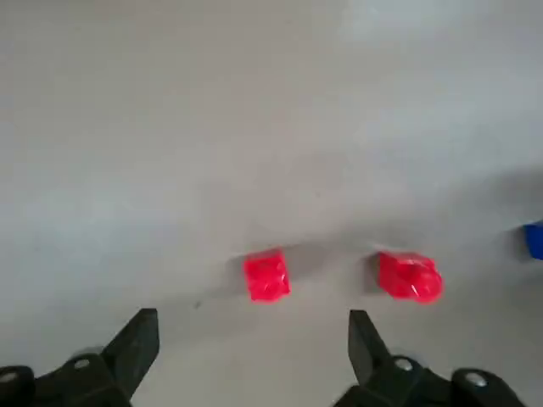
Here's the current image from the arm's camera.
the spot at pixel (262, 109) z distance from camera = 29 cm.
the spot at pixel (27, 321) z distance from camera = 30 cm.
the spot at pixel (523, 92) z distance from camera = 30 cm.
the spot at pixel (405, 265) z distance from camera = 26 cm.
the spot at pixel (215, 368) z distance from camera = 30 cm.
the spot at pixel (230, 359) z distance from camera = 30 cm.
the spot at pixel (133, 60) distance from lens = 29 cm.
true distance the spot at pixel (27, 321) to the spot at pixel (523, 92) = 50 cm.
